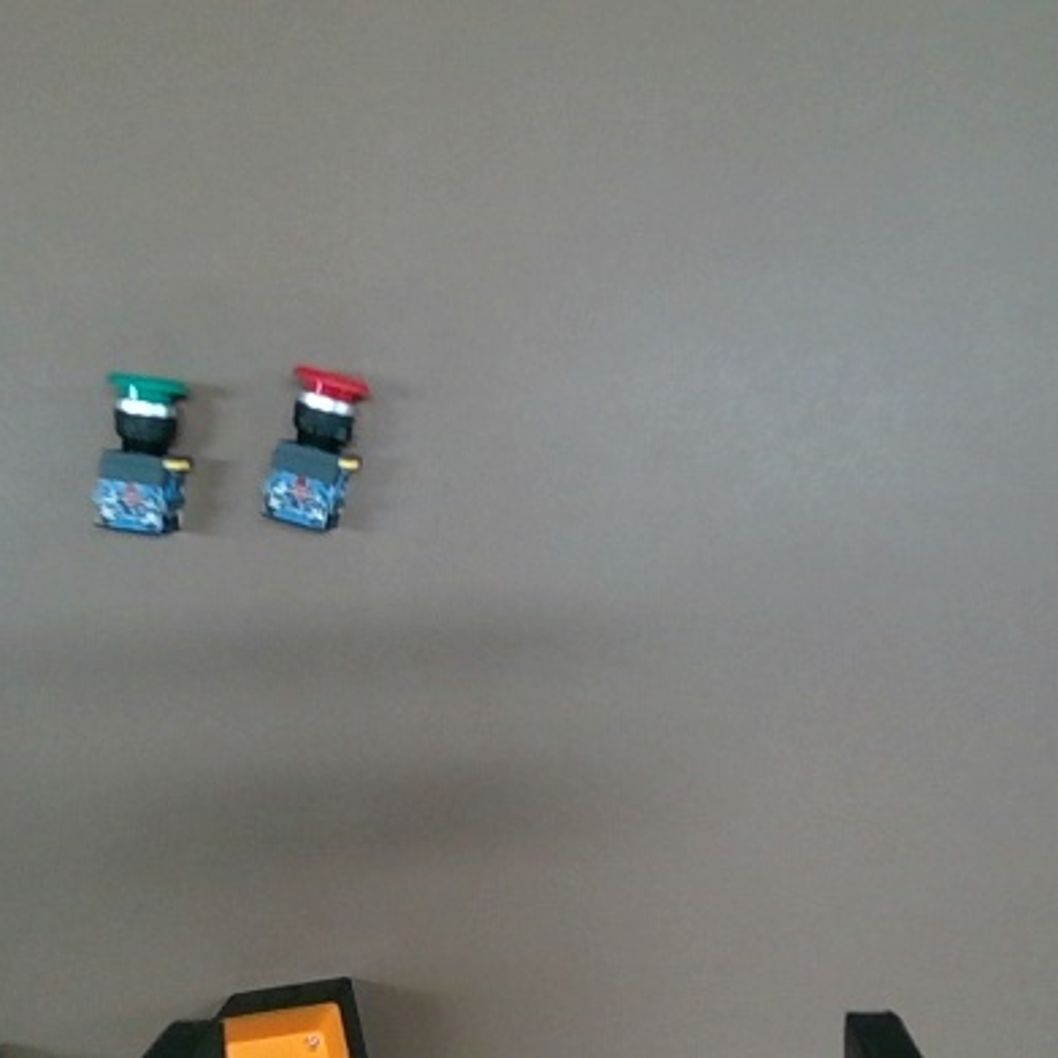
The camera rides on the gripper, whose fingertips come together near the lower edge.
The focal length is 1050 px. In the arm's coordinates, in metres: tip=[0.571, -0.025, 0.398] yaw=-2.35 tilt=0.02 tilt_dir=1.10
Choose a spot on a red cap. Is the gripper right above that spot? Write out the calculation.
Red cap: pixel (334, 385)
Spot straight below the gripper: (597, 671)
Gap right in the image ≈ -0.126 m
Gap up in the image ≈ 0.149 m
Image right, in the arm's axes = (cos(yaw), sin(yaw)) = (cos(-2.35), sin(-2.35)) = (-0.703, -0.711)
Image up, in the arm's axes = (-sin(yaw), cos(yaw)) = (0.711, -0.703)
Move = gap right × image right + gap up × image up = -0.126 × (-0.703, -0.711) + 0.149 × (0.711, -0.703) = (0.195, -0.015) m
New position = tip + move = (0.571, -0.025) + (0.195, -0.015) = (0.766, -0.040) m
Length of the move = √(0.195² + (-0.015)²) = 0.196 m
Lined up (within 0.02 m)? 0.196 ≥ 0.02, so no
